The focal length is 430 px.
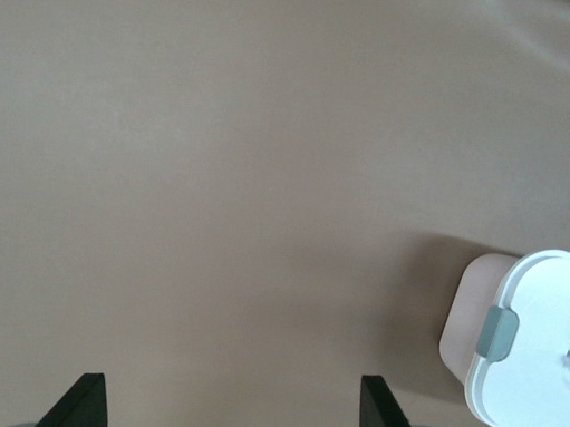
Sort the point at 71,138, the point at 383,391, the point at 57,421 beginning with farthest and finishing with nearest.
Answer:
the point at 71,138 > the point at 383,391 > the point at 57,421

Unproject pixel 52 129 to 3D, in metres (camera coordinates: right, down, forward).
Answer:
(-0.326, -0.118, 0.592)

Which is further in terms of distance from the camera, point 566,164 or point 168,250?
point 566,164

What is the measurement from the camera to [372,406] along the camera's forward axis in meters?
0.132

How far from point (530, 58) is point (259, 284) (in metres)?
0.524

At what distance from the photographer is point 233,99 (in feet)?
2.034

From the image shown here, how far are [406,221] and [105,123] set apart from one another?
1.518 ft

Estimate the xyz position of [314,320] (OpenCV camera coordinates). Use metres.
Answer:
(0.044, 0.165, 0.661)

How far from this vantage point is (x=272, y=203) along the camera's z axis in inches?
25.16

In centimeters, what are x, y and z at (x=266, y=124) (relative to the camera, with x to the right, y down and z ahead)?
(-2.8, -12.8, 62.9)

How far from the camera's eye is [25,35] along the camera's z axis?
1.897 ft

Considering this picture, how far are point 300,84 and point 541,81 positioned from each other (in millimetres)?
363

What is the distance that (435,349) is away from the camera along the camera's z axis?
0.689 meters

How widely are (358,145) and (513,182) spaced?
0.250m

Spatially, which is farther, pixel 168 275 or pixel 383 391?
pixel 168 275

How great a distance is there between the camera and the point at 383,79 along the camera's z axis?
644mm

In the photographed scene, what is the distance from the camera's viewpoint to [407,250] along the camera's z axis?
0.670 m

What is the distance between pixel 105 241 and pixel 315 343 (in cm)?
35.2

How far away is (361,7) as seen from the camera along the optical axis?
63.2 centimetres

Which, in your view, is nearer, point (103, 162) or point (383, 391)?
point (383, 391)

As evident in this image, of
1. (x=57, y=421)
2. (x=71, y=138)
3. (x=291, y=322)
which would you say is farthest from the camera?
(x=291, y=322)

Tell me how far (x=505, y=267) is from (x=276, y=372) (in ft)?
1.179

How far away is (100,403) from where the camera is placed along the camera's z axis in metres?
0.140
